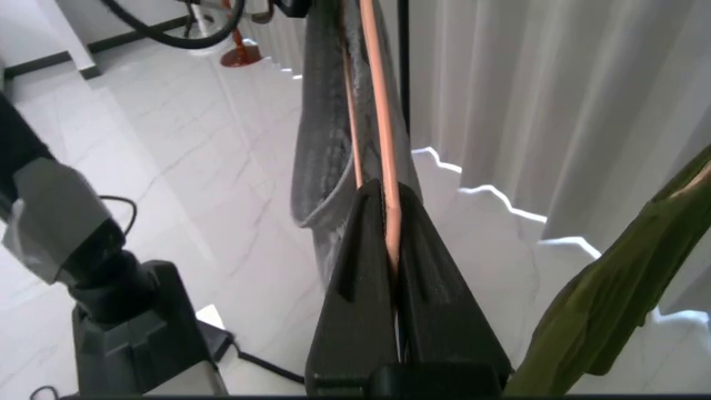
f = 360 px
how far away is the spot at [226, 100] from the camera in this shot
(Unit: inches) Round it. The spot at [226, 100] sits about 101 inches away.
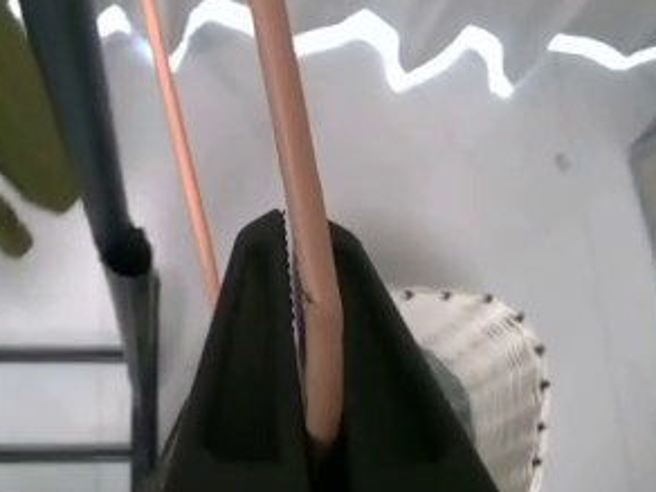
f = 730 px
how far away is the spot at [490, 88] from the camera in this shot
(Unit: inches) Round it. The spot at [490, 88] sits about 56 inches away.
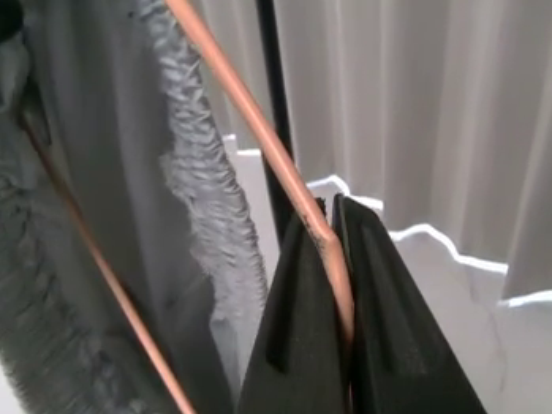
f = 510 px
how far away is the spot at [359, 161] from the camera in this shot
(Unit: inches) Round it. The spot at [359, 161] sits about 66 inches away.
